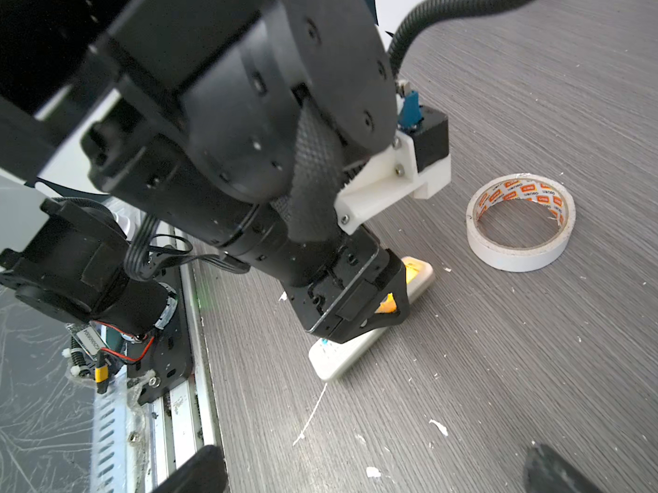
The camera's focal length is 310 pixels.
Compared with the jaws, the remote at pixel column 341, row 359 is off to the left.
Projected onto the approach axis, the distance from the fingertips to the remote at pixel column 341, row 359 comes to 15.8 cm.
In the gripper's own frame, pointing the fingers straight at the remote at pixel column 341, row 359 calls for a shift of 2.8 cm to the left and 9.6 cm down.
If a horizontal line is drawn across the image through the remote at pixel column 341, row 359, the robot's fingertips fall below it.
